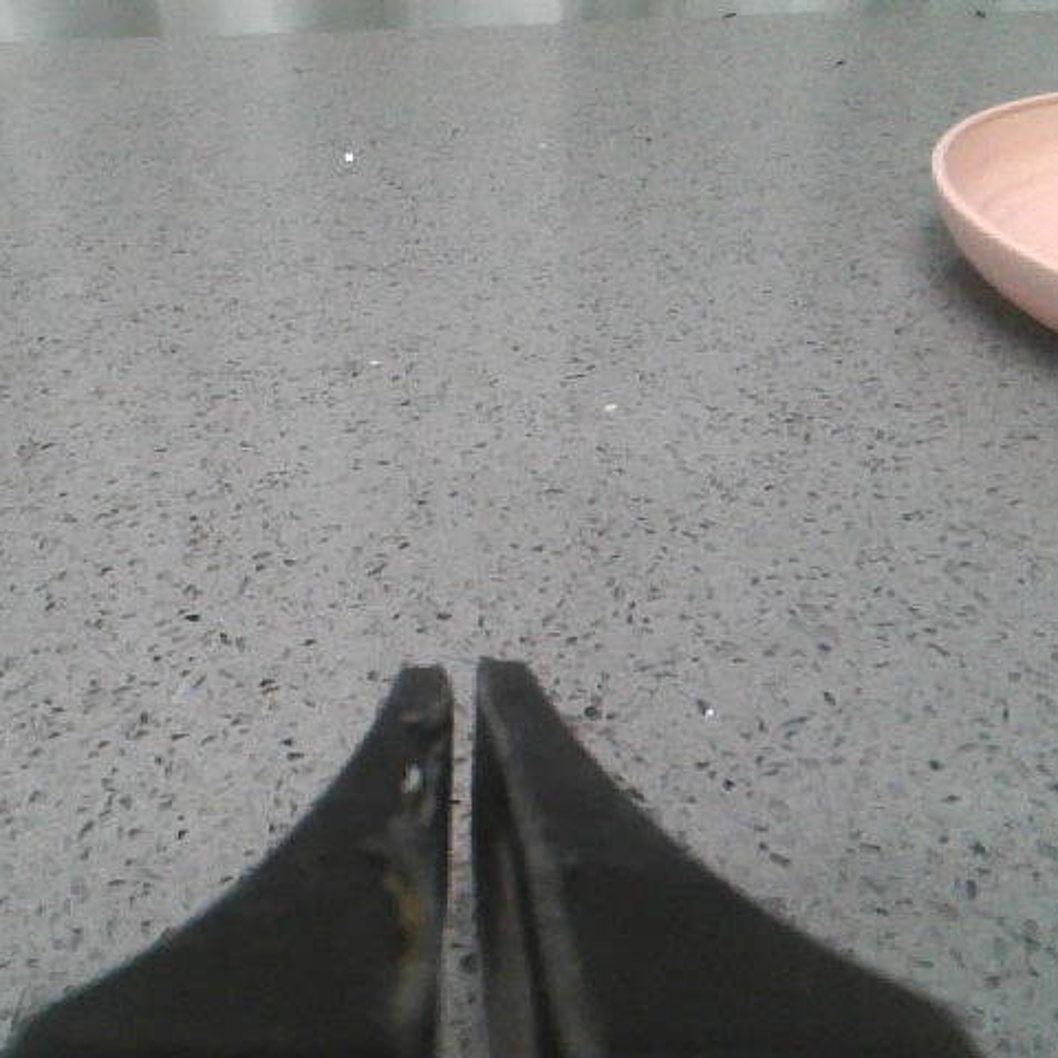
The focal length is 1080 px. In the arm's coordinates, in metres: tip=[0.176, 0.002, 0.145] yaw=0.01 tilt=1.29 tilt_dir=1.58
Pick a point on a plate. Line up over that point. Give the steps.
Plate: pixel (1043, 177)
Where the gripper would land: (446, 997)
Gap right in the image: about 0.189 m
Gap up in the image: about 0.261 m
Image right, in the arm's axes = (cos(yaw), sin(yaw)) = (cos(0.01), sin(0.01)) = (1.000, 0.010)
Image up, in the arm's axes = (-sin(yaw), cos(yaw)) = (-0.010, 1.000)
Move = gap right * image right + gap up * image up = 0.189 * (1.000, 0.010) + 0.261 * (-0.010, 1.000) = (0.186, 0.263) m
New position = tip + move = (0.176, 0.002) + (0.186, 0.263) = (0.362, 0.265) m
Distance to move = sqrt(0.186^2 + 0.263^2) = 0.322 m
Lined up already (within 0.02 m)? 0.322 >= 0.02, so no
